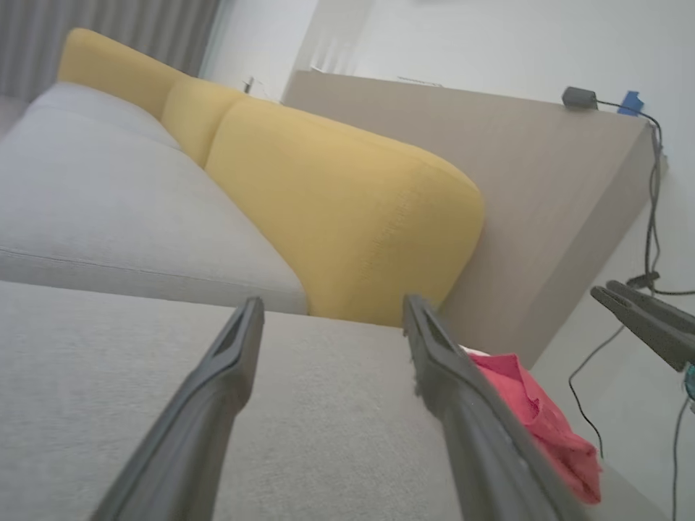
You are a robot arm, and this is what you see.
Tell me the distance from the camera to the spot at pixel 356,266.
69.3 cm
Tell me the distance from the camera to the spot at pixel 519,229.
79.2 cm
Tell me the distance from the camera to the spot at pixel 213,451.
6.3 cm
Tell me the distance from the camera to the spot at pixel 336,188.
77.1 cm
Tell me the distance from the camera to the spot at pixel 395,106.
116.3 cm
